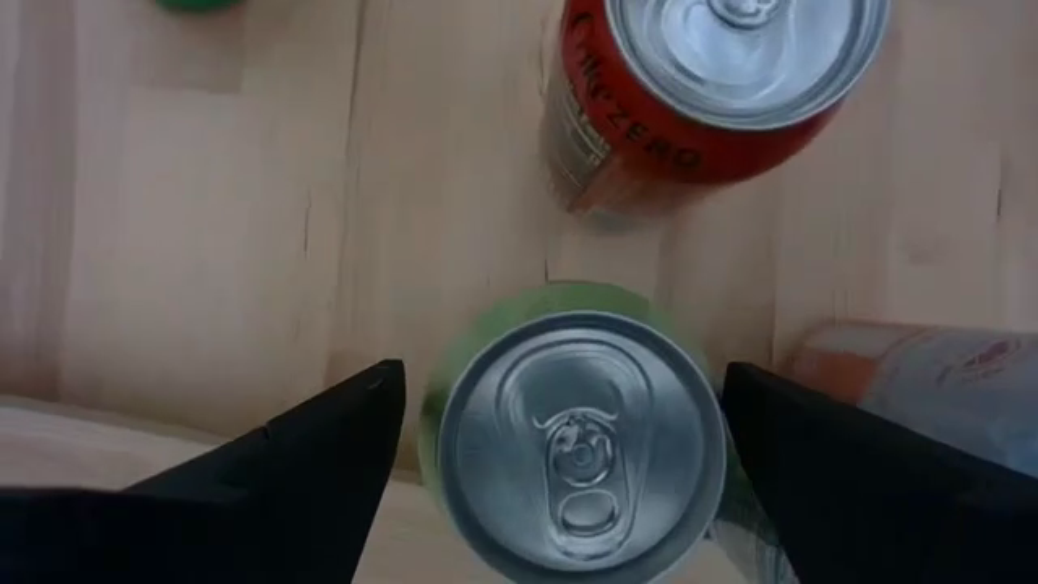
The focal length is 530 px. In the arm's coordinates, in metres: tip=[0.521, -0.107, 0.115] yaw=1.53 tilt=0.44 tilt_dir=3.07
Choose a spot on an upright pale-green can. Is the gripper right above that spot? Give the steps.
Upright pale-green can: at (578, 446)
Going straight down, the gripper lands at: (571, 388)
Offset right in the picture ≈ 0.000 m
Offset up in the picture ≈ -0.010 m
Picture right, in the arm's axes = (cos(yaw), sin(yaw)) = (cos(1.53), sin(1.53)) = (0.041, 0.999)
Picture up, in the arm's axes = (-sin(yaw), cos(yaw)) = (-0.999, 0.041)
Move = offset right × picture right + offset up × picture up = 0.000 × (0.041, 0.999) + (-0.010) × (-0.999, 0.041) = (0.010, 0.000) m
Target = tip + move = (0.521, -0.107) + (0.010, 0.000) = (0.531, -0.107) m
Length of the move = √(0.010² + 0.000²) = 0.010 m
Lined up (within 0.02 m)? 0.010 < 0.02, so yes
